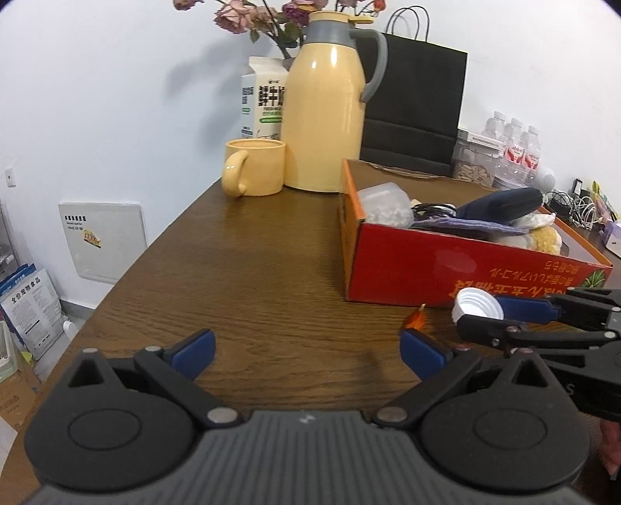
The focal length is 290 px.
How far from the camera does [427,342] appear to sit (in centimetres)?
11.2

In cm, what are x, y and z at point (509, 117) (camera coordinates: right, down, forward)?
(54.4, -38.4, 57.4)

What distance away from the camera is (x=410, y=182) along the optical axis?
1.299ft

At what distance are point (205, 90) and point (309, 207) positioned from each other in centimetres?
48.1

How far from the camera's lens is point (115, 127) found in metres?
0.648

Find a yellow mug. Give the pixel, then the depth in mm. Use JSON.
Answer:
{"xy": [256, 167], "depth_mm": 406}

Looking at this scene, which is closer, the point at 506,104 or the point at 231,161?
the point at 231,161

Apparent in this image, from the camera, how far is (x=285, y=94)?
416mm

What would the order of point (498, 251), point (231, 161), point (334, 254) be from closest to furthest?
point (498, 251) → point (334, 254) → point (231, 161)

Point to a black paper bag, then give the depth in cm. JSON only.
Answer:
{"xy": [415, 101], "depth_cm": 50.4}

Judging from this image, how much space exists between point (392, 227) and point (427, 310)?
0.086m

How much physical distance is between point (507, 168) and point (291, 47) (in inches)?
23.55

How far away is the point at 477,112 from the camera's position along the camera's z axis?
0.586 metres

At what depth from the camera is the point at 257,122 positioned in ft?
1.583

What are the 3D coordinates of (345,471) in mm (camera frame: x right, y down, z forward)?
(7, 39, 43)

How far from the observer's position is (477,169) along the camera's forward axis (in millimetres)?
542

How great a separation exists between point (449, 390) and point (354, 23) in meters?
0.505

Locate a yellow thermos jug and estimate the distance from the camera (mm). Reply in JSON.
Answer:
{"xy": [330, 113], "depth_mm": 401}

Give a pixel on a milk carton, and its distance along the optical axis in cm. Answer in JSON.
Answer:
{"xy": [264, 101], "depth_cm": 46.6}

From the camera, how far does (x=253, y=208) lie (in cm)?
38.6

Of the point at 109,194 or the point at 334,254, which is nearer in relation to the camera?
the point at 334,254

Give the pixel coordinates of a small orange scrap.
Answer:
(415, 321)
